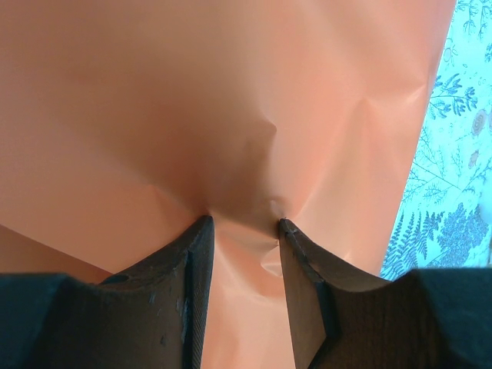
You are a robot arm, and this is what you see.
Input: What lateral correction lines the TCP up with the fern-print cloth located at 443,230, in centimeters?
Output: right: 21.1 centimeters
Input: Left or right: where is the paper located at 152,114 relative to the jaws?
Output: left
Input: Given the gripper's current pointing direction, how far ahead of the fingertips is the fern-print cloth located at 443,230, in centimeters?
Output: 8.9 centimeters
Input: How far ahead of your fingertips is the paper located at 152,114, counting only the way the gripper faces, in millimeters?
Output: 21 millimeters
